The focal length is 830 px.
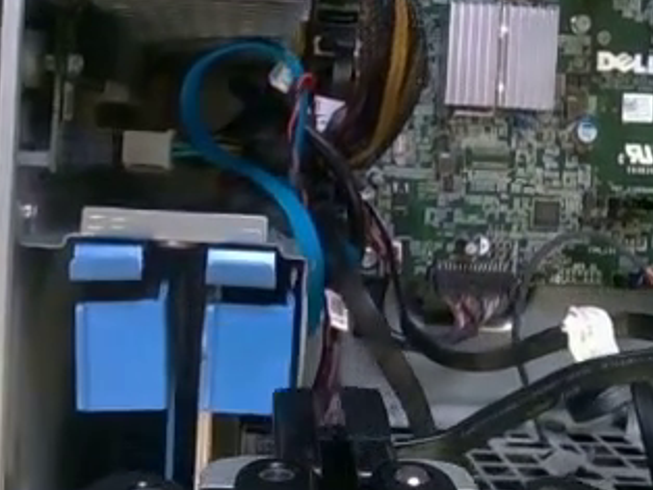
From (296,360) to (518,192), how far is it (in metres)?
0.169

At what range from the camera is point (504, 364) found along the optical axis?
1.140ft

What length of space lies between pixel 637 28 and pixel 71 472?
0.272 metres

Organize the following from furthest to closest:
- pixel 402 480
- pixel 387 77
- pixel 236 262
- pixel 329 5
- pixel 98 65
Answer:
pixel 329 5
pixel 387 77
pixel 98 65
pixel 236 262
pixel 402 480

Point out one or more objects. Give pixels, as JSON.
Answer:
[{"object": "blue cable", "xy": [194, 104]}]

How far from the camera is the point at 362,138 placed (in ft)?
0.862

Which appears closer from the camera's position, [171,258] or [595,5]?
[171,258]

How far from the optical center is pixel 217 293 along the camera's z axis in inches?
7.81

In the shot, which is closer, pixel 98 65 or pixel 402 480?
pixel 402 480

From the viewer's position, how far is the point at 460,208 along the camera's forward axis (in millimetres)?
336

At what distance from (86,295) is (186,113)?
0.079 m

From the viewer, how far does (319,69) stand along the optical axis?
312mm

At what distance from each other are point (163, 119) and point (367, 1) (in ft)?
0.250

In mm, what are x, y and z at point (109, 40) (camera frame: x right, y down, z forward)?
(-59, -56, 217)

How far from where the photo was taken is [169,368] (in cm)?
20.0

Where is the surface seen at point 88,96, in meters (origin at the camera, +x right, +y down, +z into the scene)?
(-0.063, -0.039, 0.211)

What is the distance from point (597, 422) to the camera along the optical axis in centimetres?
36.5

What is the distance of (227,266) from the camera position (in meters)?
0.190
